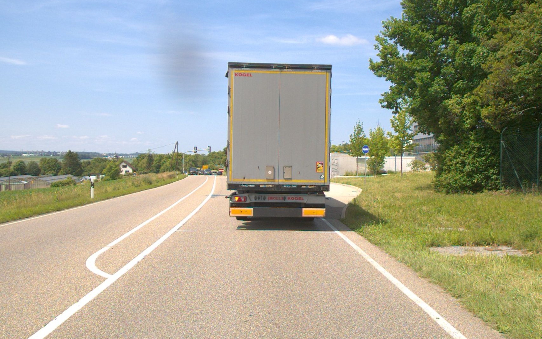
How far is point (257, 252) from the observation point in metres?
9.31

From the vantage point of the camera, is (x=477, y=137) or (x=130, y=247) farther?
(x=477, y=137)

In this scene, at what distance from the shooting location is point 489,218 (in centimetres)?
1460

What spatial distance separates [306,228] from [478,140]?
11.6m

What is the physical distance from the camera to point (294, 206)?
13.5m

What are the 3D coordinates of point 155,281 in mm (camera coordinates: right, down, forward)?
(-1541, 1416, 6863)

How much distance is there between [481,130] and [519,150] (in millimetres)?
1843

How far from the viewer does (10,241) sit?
10.8 metres

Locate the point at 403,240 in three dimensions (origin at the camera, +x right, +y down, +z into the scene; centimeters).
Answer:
(269, 137, 1042)

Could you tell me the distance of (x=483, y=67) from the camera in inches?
708

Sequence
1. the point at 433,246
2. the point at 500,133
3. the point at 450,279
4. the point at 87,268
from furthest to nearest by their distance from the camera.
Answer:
1. the point at 500,133
2. the point at 433,246
3. the point at 87,268
4. the point at 450,279

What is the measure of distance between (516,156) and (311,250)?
15.4 m

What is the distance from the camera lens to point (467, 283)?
6.65 metres

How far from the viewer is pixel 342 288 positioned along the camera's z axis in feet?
21.2

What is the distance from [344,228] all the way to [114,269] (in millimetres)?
6900

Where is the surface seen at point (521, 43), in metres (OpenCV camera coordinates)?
(8.07, -3.88, 16.41)

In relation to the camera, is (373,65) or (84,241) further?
(373,65)

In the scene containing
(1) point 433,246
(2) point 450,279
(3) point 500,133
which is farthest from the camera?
(3) point 500,133

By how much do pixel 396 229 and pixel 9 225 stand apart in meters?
10.5

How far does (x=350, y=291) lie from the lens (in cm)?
639

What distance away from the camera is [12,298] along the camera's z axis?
6.07m

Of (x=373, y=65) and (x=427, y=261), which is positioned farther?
(x=373, y=65)

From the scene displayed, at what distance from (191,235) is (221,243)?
1487mm
